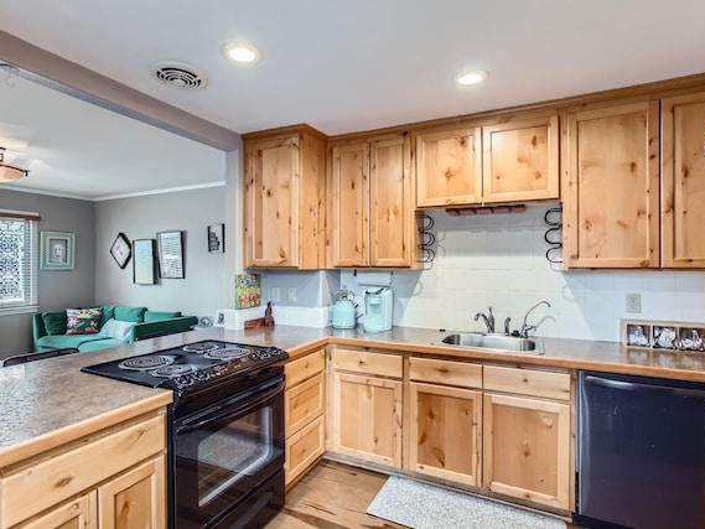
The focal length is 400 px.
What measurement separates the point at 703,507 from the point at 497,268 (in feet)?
5.02

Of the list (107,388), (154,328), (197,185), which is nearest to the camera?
(107,388)

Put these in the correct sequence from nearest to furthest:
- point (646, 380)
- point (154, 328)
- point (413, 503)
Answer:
point (646, 380) → point (413, 503) → point (154, 328)

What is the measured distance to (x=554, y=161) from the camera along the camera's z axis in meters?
2.41

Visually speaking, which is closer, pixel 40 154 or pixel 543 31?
pixel 543 31

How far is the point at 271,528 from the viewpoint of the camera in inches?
81.8

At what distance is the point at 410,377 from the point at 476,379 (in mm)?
382

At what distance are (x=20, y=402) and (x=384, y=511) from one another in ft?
5.98

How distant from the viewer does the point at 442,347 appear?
2380mm

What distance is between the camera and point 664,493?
1940 millimetres

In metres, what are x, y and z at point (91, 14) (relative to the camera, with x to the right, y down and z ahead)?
(-0.98, -0.94, 1.48)

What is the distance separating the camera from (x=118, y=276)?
20.0ft

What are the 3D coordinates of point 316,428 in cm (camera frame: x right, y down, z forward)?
(-24, 107, 264)

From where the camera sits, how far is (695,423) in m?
1.87

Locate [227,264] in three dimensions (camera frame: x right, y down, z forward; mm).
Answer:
(-939, 0, 2995)

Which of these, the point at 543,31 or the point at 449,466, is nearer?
the point at 543,31

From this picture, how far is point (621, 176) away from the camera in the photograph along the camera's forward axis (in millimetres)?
2280

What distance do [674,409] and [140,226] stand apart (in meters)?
6.19

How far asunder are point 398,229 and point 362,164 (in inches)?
22.1

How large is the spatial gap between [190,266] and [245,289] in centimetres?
278

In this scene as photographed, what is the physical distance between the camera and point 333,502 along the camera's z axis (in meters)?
2.33

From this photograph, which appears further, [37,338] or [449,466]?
[37,338]

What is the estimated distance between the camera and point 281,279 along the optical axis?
3.22 meters
